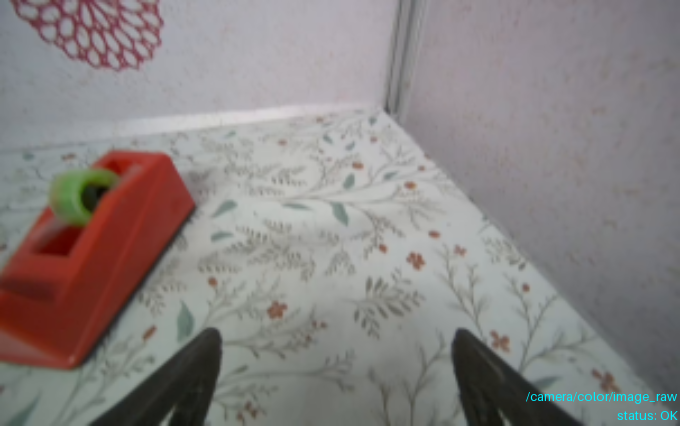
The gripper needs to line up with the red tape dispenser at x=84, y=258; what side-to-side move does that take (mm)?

left by 166 mm

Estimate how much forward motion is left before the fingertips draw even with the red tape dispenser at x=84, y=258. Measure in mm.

approximately 66 mm

